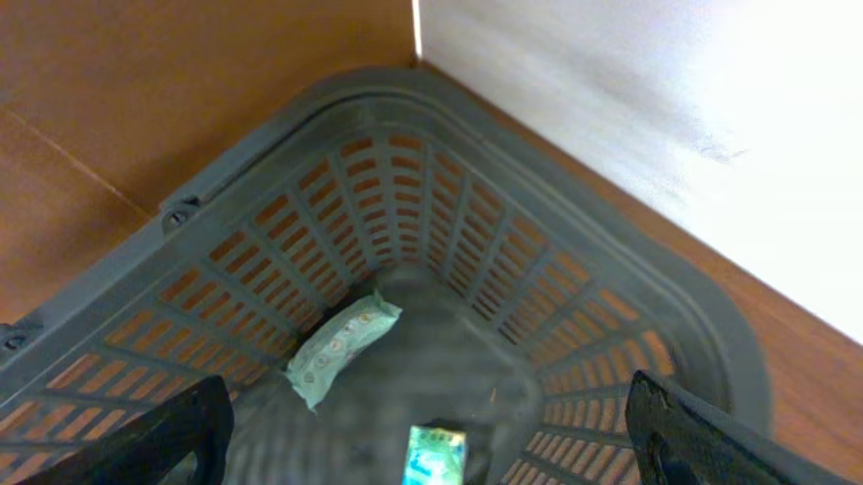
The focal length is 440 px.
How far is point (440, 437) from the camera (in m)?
0.39
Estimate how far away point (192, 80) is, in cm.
40.9
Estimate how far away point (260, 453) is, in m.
0.41
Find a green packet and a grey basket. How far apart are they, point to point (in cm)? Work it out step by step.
Green packet: at (436, 445), depth: about 38.9 cm
Grey basket: at (382, 181), depth: about 33.8 cm
Difference across the image: about 23.2 cm
Depth difference = 38.9 - 33.8 = 5.1 cm
Straight-line distance = sqrt(difference across the image^2 + depth difference^2) = sqrt(23.2^2 + 5.1^2) = 23.8 cm
